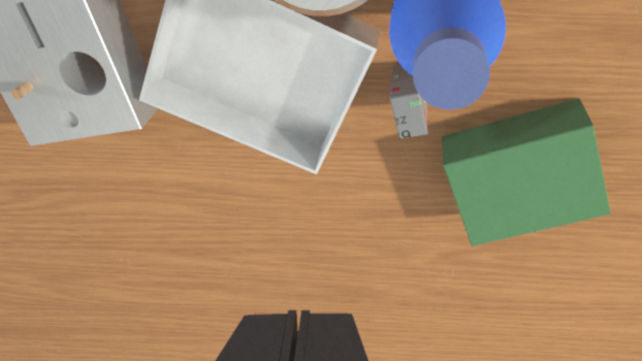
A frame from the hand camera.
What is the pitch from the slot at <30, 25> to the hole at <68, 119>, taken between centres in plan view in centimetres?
6.5 centimeters
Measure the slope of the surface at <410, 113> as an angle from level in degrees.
0°
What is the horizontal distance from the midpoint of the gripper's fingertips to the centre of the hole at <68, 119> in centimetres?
24.2 centimeters
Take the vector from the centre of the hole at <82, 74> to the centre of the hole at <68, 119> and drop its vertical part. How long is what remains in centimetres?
3.8 centimeters
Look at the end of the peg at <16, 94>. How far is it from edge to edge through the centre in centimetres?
0.7 centimeters
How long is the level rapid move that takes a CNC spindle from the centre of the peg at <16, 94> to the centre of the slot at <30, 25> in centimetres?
4.4 centimeters
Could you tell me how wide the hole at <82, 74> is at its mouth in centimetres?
3.0 centimeters
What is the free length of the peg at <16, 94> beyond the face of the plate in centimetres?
1.3 centimeters
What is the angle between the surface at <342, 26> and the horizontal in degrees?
90°
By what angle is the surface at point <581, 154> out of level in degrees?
0°
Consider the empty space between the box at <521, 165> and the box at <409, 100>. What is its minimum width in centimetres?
3.1 centimeters
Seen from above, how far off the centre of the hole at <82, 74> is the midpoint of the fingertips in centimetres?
21.2 centimeters
